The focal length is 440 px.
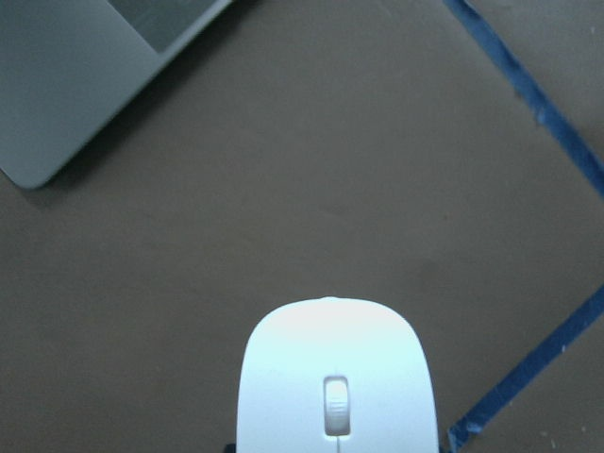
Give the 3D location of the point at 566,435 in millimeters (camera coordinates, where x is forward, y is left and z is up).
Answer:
(206, -125, -97)

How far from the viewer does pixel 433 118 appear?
0.688 feet

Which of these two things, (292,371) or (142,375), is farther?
(142,375)

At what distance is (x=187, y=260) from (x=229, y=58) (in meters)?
0.10

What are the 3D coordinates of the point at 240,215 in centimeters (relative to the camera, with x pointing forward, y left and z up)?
(20.6, 2.9, 0.6)

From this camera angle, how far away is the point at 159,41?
204 millimetres

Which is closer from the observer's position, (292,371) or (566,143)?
(292,371)

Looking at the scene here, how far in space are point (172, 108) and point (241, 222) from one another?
0.206 ft

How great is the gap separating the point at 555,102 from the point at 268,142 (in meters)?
0.14

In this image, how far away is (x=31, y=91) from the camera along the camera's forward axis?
7.89 inches

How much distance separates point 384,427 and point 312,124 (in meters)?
0.14

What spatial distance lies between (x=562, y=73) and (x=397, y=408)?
18.7cm

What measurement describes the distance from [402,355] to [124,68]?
17.6cm

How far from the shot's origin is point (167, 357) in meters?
0.20

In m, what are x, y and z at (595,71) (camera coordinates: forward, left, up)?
(0.213, -0.143, 0.077)

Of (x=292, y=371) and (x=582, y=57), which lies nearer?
(x=292, y=371)

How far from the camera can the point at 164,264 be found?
0.671 ft

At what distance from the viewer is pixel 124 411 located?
202mm

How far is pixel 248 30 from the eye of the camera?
209mm

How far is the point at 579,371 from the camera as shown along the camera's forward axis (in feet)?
0.68

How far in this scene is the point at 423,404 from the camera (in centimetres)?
11.6
